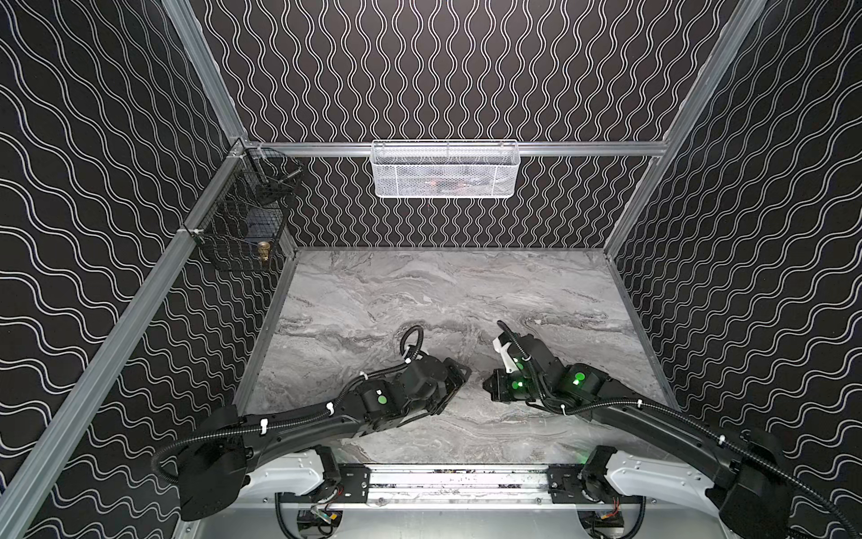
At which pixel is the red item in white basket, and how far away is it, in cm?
(433, 183), 97.3 cm
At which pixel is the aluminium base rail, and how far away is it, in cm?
(414, 486), 76.8 cm
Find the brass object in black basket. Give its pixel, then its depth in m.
(261, 249), 0.828 m
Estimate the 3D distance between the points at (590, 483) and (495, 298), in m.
0.561
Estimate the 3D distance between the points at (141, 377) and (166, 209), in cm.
33.2
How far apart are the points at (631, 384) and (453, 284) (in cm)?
58.3
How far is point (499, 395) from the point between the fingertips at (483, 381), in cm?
11.1
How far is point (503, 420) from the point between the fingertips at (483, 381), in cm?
14.7
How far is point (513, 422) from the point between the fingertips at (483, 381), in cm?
16.1
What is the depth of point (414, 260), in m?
1.195
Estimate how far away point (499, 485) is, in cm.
76.9
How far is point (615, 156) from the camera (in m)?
0.989
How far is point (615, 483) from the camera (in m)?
0.621
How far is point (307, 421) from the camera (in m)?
0.486
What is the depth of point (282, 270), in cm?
122.6
